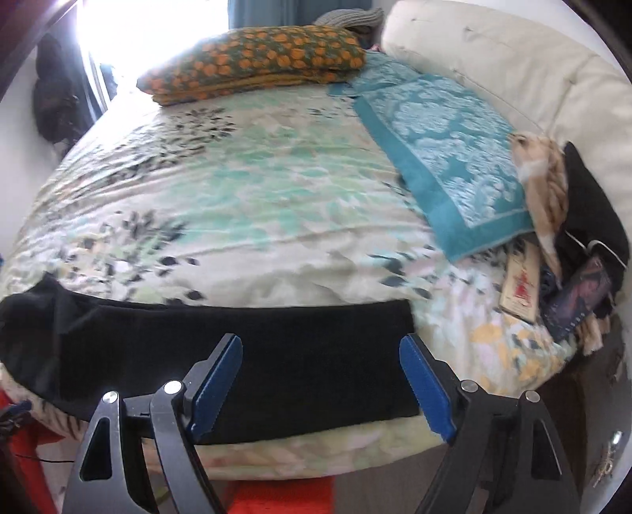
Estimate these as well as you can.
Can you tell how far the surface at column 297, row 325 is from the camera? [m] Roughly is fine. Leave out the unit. 0.27
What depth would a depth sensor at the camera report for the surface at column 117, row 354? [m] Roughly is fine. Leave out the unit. 0.23
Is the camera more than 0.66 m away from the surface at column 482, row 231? no
